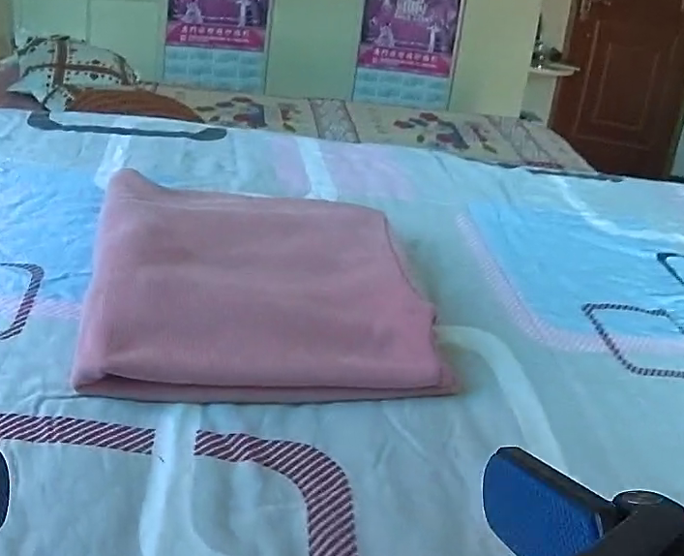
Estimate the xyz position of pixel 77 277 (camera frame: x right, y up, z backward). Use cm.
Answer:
(-20.5, 0.0, -53.9)

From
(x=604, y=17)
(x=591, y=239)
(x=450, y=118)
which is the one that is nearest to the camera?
(x=591, y=239)

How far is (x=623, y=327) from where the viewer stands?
0.604m

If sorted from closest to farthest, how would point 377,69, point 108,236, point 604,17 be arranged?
1. point 108,236
2. point 377,69
3. point 604,17

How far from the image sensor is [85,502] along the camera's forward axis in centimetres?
34.3

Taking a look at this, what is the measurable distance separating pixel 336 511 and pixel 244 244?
0.251 meters

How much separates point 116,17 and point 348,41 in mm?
913

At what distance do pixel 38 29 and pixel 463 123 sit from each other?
1664mm

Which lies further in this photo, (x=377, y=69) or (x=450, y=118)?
(x=377, y=69)

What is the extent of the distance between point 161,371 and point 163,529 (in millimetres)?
113

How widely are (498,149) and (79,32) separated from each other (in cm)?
165.5

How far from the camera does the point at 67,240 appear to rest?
1.933 feet

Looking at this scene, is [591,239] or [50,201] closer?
[50,201]

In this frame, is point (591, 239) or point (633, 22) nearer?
point (591, 239)

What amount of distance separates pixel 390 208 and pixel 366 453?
0.386m

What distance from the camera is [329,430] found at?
435 millimetres

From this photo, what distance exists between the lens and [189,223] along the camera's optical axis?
564 mm

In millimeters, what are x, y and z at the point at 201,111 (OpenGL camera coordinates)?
(-400, 481, -2031)

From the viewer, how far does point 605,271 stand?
70.1 centimetres

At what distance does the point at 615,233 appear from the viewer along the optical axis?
0.797 meters

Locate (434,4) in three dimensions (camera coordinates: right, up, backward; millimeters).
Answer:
(392, 1088, -2748)

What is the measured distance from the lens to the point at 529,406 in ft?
1.591

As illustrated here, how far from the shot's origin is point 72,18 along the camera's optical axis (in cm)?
254.5
